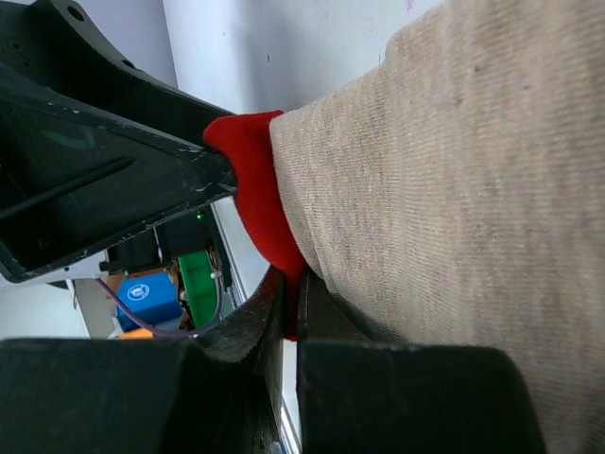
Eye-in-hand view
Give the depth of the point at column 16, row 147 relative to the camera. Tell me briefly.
I'd estimate 12.4 cm.

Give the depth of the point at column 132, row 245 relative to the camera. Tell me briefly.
I'd estimate 47.6 cm.

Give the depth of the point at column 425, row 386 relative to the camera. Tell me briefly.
I'd estimate 3.1 cm.

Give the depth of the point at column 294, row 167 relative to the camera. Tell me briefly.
I'd estimate 11.6 cm.

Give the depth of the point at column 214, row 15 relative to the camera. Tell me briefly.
I'd estimate 23.5 cm.

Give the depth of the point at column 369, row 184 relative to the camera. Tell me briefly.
I'd estimate 8.8 cm.

